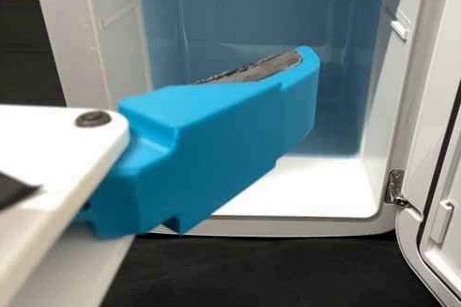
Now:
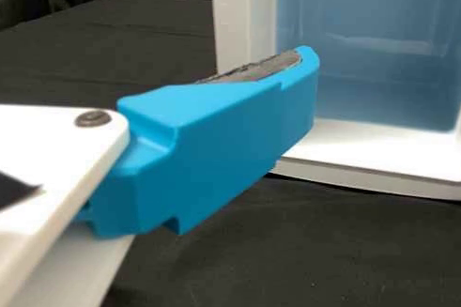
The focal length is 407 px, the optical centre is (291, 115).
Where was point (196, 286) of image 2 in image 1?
out of view
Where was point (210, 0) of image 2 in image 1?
hidden
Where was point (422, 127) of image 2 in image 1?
[325, 153]
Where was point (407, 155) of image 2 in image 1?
[312, 191]
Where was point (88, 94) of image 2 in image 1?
out of view
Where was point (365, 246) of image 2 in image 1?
out of view
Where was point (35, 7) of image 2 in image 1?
out of view
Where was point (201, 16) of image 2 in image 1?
hidden
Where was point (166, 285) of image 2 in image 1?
out of view
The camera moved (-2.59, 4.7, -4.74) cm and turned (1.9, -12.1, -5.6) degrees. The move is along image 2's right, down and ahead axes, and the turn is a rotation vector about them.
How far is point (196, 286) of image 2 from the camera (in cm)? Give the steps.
Same point in image 1: out of view, so can't triangulate
Depth by eye: about 30.4 cm
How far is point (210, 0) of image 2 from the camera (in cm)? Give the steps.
Same point in image 1: hidden, so can't triangulate
Depth by eye: about 103.5 cm
